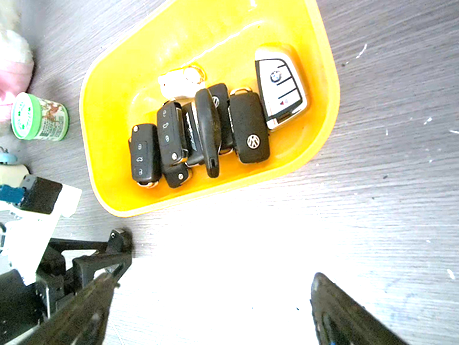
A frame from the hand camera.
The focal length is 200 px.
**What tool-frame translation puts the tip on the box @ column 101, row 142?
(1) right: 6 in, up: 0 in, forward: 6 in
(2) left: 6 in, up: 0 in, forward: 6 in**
2

